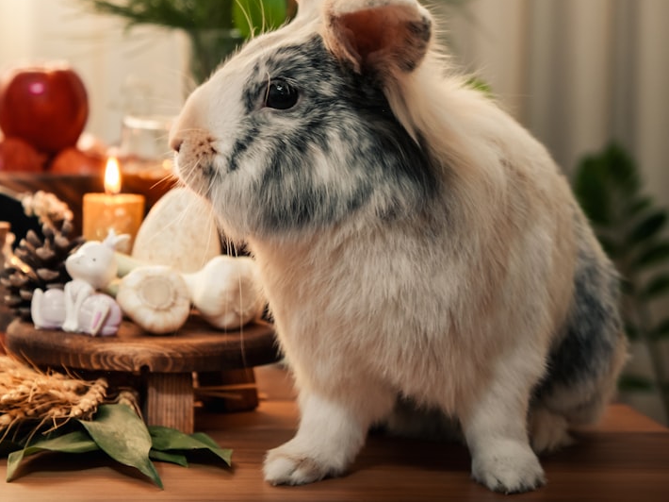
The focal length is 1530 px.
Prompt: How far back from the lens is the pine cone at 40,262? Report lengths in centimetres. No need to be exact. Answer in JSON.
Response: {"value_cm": 110}

